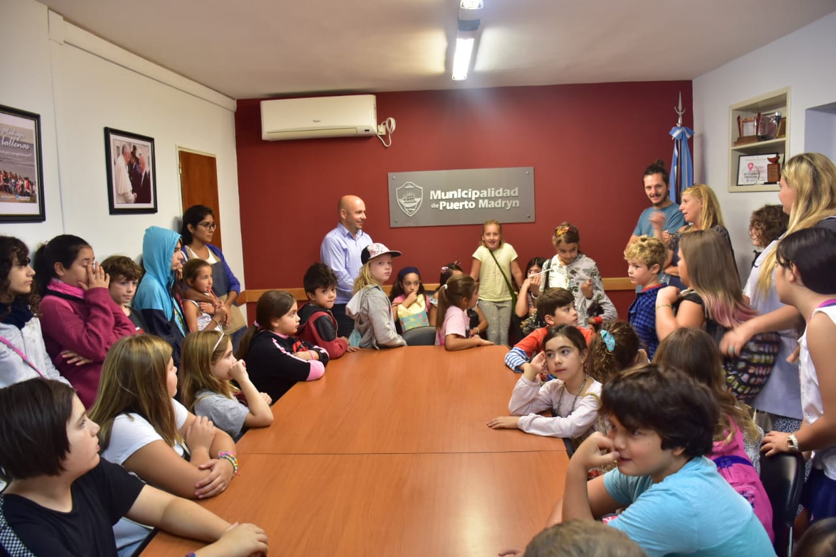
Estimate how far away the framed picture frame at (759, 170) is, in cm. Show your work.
Endpoints: (738, 162), (779, 162)
Real size ~ 32.4 cm
Apparent size = 779 - 738 = 41 px
Focal length ~ 620 px
Distance = focal length * real size / apparent size = 620 * 32.4 / 41 = 490.0 cm
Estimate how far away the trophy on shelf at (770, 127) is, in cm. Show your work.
Endpoints: (769, 113), (769, 140)
Real size ~ 20.0 cm
Apparent size = 140 - 113 = 27 px
Distance = focal length * real size / apparent size = 620 * 20.0 / 27 = 459.3 cm
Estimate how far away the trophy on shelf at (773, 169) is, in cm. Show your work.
Endpoints: (775, 154), (774, 184)
Real size ~ 22.1 cm
Apparent size = sqrt((775 - 774)**2 + (184 - 154)**2) = 30 px
Distance = focal length * real size / apparent size = 620 * 22.1 / 30 = 456.7 cm
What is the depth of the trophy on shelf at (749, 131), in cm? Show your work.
Endpoints: (739, 115), (739, 145)
Real size ~ 24.0 cm
Apparent size = 145 - 115 = 30 px
Distance = focal length * real size / apparent size = 620 * 24.0 / 30 = 496.0 cm
